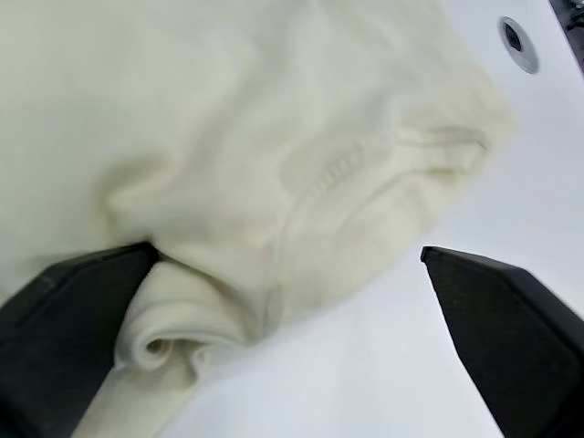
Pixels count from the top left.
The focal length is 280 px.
Question: If I'm looking through this camera, how far away is the spot at [343, 337]? Report lengths in inches. Roughly is fine.
Answer: About 5 in

Question: If you measured straight from the spot at [151, 156] to the spot at [126, 412] with a ruler, what would you get? Report lengths in inches. Roughly is fine.
Answer: About 3 in

Question: From the viewpoint of this shot, is the spot at [99, 236] under 5.1 in away? Answer yes or no.
Answer: Yes

